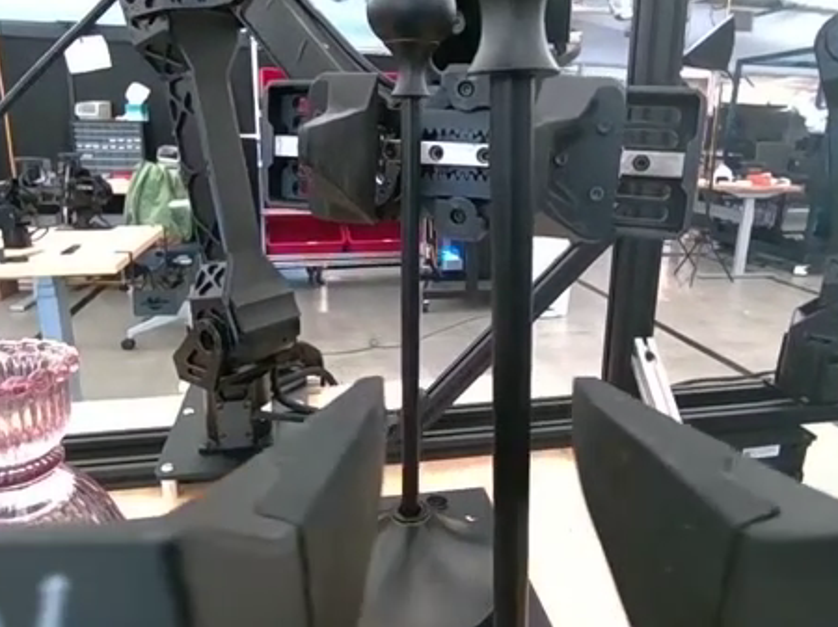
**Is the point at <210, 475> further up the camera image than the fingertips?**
No.

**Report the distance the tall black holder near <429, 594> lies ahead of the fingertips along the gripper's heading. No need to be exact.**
Along where the gripper points, the separation between its tips and the tall black holder near <429, 594> is 6 cm.

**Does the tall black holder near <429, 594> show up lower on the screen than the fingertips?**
Yes.

